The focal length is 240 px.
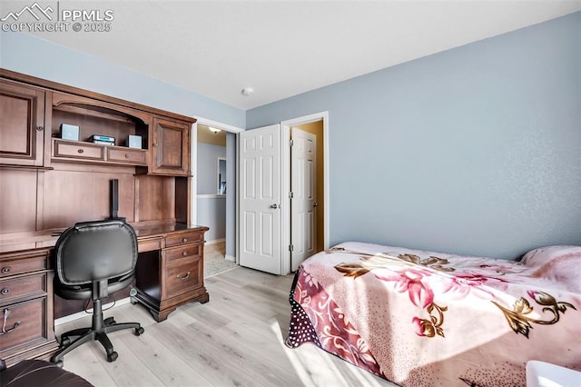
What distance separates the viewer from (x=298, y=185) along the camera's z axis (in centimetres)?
364

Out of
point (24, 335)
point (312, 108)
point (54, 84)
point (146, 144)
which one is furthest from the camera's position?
point (312, 108)

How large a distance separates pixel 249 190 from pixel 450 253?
8.81 ft

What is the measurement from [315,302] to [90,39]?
2962 mm

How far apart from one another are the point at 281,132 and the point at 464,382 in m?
3.02

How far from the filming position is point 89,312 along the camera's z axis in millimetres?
2305

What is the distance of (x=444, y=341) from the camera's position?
1.38 m

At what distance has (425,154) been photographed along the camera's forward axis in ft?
7.93

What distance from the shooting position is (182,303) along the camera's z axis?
2.36 m

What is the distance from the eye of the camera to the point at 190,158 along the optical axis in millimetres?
2850

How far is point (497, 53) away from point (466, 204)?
53.5 inches

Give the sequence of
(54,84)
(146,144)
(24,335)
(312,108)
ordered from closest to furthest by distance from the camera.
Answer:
(24,335) → (54,84) → (146,144) → (312,108)

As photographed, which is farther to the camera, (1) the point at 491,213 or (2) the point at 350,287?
(1) the point at 491,213

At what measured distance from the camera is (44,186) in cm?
210

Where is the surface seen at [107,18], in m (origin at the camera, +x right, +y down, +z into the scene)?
(-1.43, -1.37, 1.86)

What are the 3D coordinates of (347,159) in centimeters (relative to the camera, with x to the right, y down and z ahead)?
(70, -42, 294)

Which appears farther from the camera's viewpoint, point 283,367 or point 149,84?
point 149,84

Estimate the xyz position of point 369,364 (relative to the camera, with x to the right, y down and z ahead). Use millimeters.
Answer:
(532, 1159, 1609)

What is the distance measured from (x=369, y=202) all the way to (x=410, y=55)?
156 cm

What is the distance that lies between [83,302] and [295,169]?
2.84m

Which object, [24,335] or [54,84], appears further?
[54,84]

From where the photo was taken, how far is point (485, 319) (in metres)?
1.29

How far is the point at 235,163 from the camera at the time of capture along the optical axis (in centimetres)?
403
